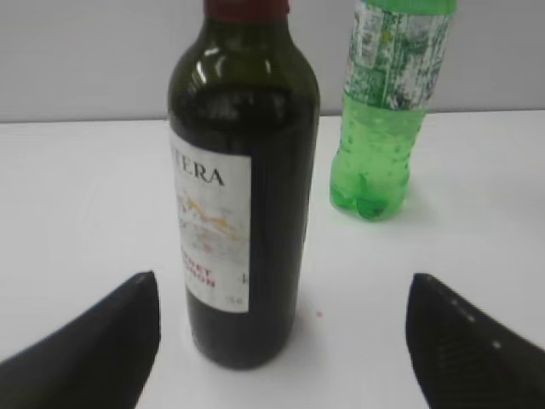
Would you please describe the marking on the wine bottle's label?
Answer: The label is pale with dark lettering and a yellowish-orange line design.
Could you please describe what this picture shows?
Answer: A dark wine bottle and a green plastic bottle stand on a white surface, with the blurry dark tips of a gripper at the lower left and right.
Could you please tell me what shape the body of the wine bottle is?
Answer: The body of the wine bottle is cylindrical.
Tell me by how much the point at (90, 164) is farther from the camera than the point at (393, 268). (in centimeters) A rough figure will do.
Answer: 7 centimeters
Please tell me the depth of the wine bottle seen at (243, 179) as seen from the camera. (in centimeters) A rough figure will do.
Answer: 15 centimeters
